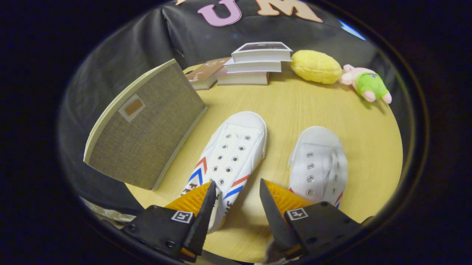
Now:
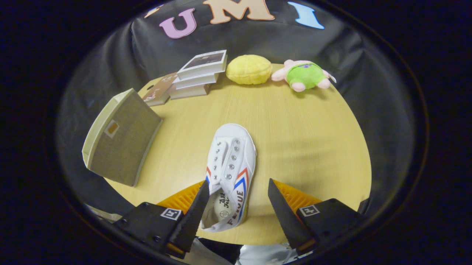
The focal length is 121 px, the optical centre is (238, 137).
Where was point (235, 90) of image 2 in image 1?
[301, 86]
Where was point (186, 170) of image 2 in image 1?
hidden
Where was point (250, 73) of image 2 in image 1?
[323, 69]
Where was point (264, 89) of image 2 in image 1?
[333, 91]
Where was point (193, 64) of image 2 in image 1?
[250, 48]
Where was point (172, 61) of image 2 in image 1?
[216, 49]
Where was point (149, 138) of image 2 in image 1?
[185, 129]
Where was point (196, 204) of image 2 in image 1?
on the gripper
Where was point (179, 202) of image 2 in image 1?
on the gripper
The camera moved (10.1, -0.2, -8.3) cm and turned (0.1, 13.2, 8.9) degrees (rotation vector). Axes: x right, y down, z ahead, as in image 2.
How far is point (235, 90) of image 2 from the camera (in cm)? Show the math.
In image 1: (301, 86)
Lens distortion: too large to triangulate
Estimated depth ≈ 39.9 cm
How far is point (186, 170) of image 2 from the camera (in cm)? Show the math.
In image 1: hidden, so can't triangulate
Estimated depth ≈ 26.2 cm
